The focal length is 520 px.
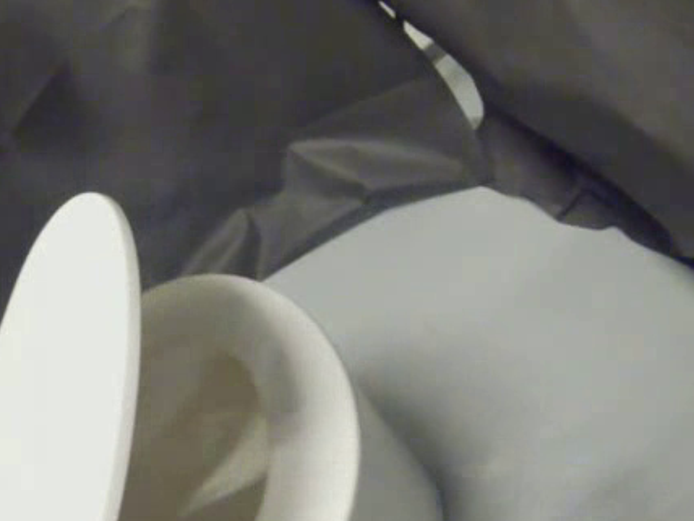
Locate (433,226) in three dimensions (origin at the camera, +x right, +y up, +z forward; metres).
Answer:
(0.151, 0.068, 0.879)

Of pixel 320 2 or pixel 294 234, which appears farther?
pixel 294 234

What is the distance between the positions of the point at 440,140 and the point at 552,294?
0.385 metres

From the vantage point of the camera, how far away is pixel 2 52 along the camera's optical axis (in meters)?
0.640

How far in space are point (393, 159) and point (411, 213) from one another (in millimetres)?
125

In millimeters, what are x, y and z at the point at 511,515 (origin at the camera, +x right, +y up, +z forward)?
(229, -309, 531)

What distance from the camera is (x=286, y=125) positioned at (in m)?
0.960

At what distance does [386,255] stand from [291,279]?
202 mm

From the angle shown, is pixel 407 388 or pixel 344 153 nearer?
pixel 407 388

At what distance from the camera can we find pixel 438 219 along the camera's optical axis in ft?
2.895

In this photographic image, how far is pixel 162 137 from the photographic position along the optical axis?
2.942 feet

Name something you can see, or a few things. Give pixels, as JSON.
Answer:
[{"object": "toilet lid", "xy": [42, 413]}, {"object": "bowl", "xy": [310, 477]}]

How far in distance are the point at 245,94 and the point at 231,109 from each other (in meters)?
0.045

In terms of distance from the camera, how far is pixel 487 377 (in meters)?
0.672

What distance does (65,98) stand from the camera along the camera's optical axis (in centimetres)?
75.4

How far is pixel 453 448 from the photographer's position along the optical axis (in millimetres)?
627

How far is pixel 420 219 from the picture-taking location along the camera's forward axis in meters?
0.904
